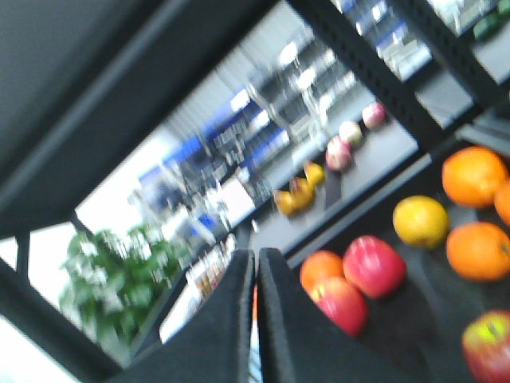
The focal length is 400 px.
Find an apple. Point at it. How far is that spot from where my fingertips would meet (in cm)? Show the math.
Where the fingertips would meet: at (257, 280), depth ≈ 12.0 cm
Apple: at (374, 267), depth ≈ 59.1 cm
Ahead = object depth − fingertip depth = 59.1 − 12.0 = 47.1 cm
Right of the fingertips ≈ 17.3 cm
Down from the fingertips ≈ 9.8 cm
Total distance = √(ahead² + right² + down²) = √(47.1² + 17.3² + 9.8²) = 51.1 cm
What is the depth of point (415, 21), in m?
0.736
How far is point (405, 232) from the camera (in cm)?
64.5
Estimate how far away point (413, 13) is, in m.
0.730
